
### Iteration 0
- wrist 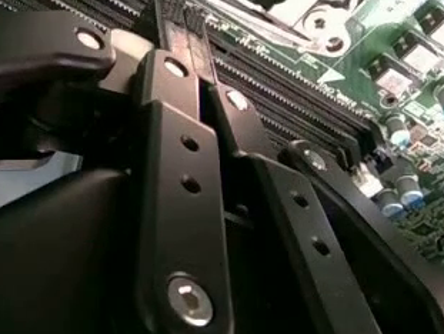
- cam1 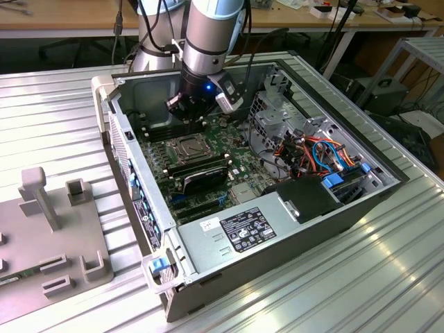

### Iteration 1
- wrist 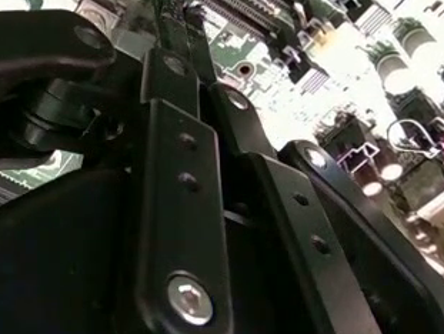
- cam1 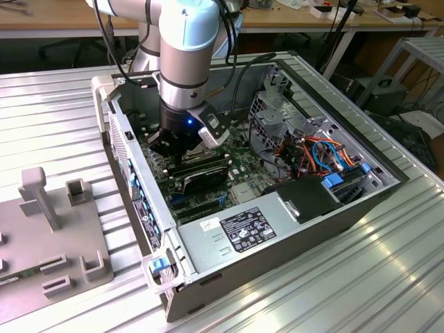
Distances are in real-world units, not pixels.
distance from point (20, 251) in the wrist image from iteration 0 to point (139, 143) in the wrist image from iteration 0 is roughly 32 mm
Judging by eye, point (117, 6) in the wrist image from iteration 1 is 147 mm from the camera.
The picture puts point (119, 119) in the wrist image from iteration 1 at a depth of 113 mm.
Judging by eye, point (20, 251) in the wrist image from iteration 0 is 70 mm from the camera.
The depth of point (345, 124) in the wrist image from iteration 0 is 209 mm.
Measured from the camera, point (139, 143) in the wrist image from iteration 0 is 96 mm away.
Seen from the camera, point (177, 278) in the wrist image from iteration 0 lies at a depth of 72 mm.
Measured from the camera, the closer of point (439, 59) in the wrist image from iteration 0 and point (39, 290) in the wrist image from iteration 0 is point (39, 290) in the wrist image from iteration 0.
